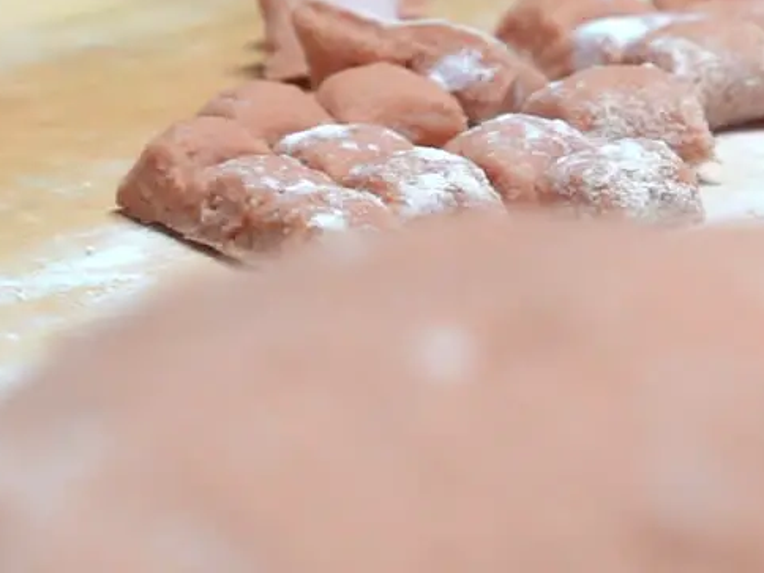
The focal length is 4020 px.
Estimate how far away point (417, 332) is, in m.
0.39
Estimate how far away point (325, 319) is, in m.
0.40
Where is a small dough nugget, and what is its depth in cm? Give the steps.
Pixel: (419, 52)
Edge pixels: (294, 24), (539, 86)
Size in pixels = √((539 − 294)² + (86 − 24)²) = 253 px
Real size ≈ 3.6 cm
Depth = focal length × real size / size in pixels = 4020 × 3.6 / 253 = 57.2 cm
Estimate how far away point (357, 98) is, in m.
0.55
